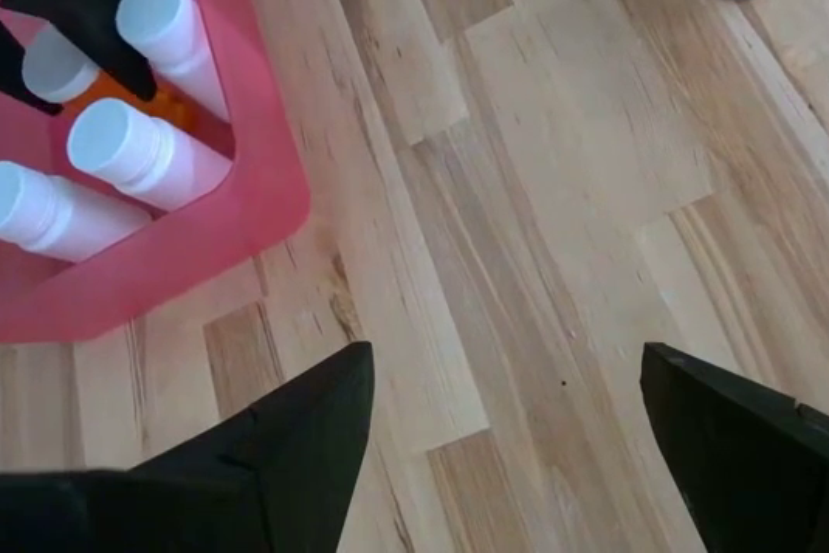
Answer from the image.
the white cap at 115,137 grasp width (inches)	1.5
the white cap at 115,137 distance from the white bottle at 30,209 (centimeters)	5.6
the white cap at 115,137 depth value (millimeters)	219
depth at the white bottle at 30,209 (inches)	9.0
